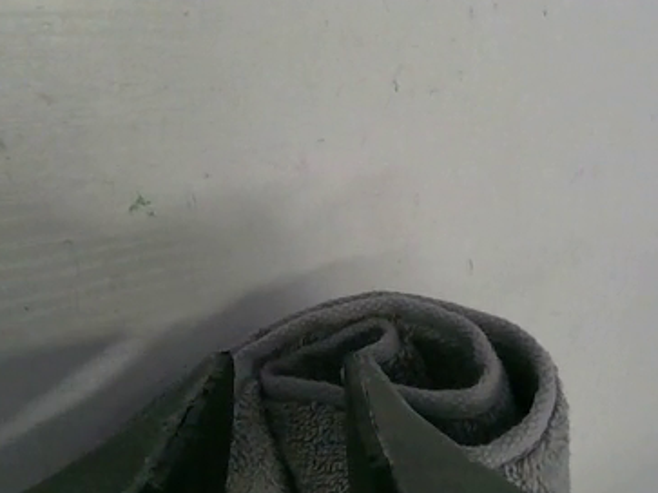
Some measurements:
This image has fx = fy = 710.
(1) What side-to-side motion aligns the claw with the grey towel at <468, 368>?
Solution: Just about 4.1 cm to the right.
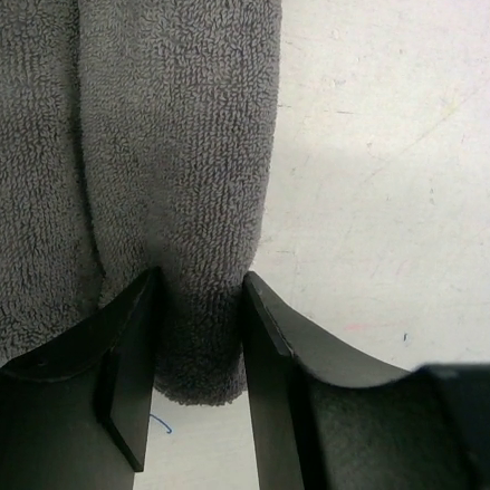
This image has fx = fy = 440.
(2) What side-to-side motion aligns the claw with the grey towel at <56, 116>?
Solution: Just about 4.7 cm to the left.
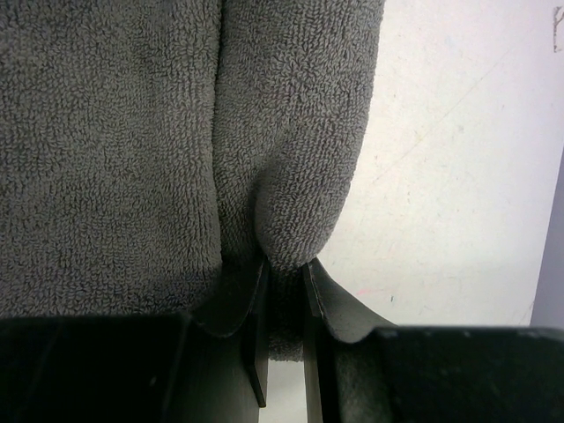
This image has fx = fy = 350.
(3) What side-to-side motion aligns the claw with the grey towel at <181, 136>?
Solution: Just about 3.5 cm to the left.
